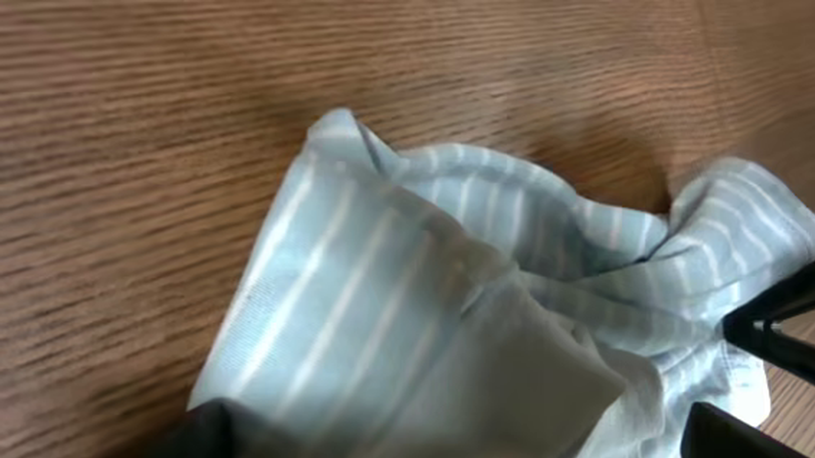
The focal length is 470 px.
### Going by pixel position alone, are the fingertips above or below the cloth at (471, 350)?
below

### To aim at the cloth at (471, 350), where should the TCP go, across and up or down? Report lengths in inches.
right by 0.1, then up by 0.5

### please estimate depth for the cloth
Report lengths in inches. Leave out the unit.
3.9

